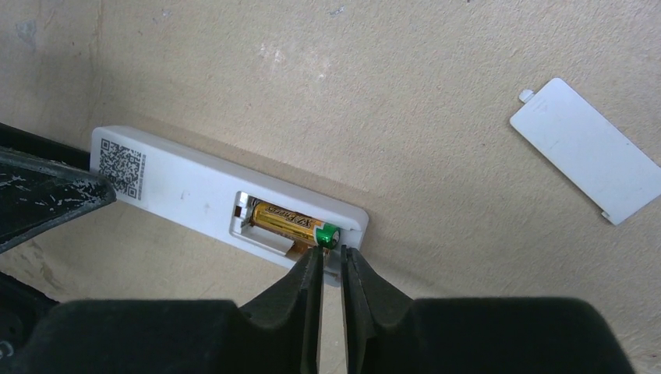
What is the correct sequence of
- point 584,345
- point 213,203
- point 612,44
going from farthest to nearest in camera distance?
point 213,203 > point 612,44 > point 584,345

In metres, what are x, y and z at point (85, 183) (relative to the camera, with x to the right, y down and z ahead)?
(-0.111, -0.004, 0.148)

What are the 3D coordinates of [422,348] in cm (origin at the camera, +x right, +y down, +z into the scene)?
(0.9, 1.6, 3.4)

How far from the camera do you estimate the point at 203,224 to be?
168mm

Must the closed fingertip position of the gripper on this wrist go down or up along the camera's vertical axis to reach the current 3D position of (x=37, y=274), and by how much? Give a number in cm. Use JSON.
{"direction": "down", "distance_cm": 3.5}

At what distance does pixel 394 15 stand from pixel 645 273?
0.151m

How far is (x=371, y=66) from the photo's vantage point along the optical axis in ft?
0.493

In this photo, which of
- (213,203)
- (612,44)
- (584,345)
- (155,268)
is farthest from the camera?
(155,268)

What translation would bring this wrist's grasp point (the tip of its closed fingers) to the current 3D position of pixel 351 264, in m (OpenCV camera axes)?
(0.007, -0.001, -0.030)

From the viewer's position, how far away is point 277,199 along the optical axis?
15.6cm

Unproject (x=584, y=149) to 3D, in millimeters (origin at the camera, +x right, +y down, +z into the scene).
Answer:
(98, -17, 133)

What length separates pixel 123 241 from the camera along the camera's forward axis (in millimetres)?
215

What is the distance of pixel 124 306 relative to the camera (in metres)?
0.034

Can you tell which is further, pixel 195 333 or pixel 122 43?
pixel 122 43

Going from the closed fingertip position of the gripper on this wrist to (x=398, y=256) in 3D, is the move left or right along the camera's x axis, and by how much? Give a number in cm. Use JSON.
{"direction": "right", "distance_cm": 3.2}

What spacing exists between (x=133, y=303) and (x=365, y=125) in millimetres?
134

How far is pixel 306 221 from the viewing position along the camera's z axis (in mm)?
156

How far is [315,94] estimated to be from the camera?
16.0 cm

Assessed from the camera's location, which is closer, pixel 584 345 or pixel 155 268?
pixel 584 345

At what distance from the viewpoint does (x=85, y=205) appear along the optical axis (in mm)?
151

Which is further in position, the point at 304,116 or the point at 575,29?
the point at 304,116

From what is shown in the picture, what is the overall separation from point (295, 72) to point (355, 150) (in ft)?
0.153

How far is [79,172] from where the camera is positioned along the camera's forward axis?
0.478 feet

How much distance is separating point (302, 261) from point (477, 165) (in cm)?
8.6

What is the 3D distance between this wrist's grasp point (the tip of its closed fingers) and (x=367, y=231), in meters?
0.027

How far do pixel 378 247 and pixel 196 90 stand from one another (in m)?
0.124

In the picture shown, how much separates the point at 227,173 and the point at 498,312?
0.478ft
